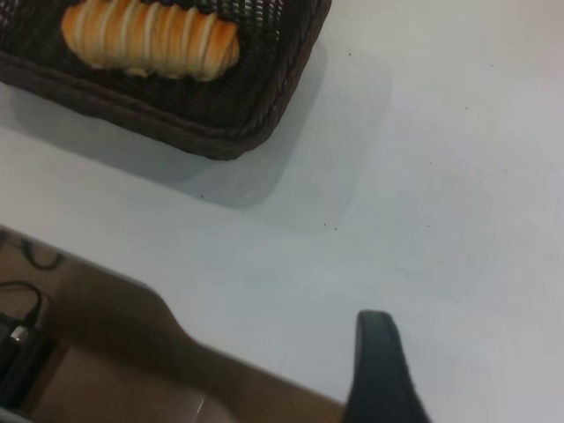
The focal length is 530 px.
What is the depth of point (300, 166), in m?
0.468
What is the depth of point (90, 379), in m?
1.265
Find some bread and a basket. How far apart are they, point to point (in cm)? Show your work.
Bread: pixel (142, 39), depth ≈ 44.2 cm
Basket: pixel (218, 119), depth ≈ 46.3 cm
Difference in the image plane ≈ 8.5 cm
Depth difference = 46.3 − 44.2 = 2.1 cm
Total distance = √(difference in the image plane² + depth difference²) = √(8.5² + 2.1²) = 8.8 cm
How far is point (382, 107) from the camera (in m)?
0.495
